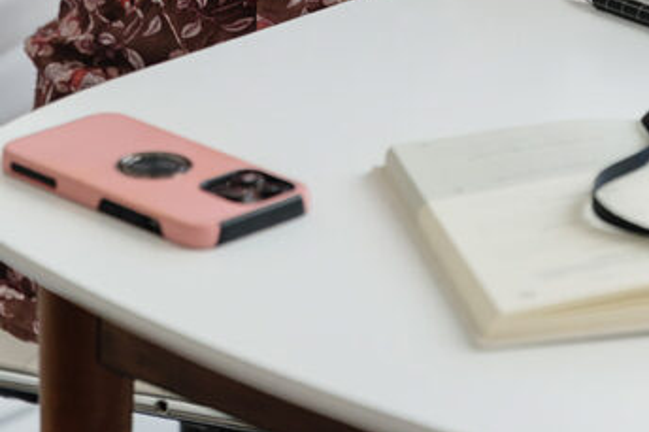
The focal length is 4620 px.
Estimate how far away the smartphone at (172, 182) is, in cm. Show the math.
Edge pixels: (0, 155), (306, 209)
Actual size parallel to the image plane ≈ 17.9 cm
Size in the image = √((306 - 0)² + (209 - 155)²) = 311 px
Distance = focal length · actual size / size in the image = 4620 · 17.9 / 311 = 265.9 cm
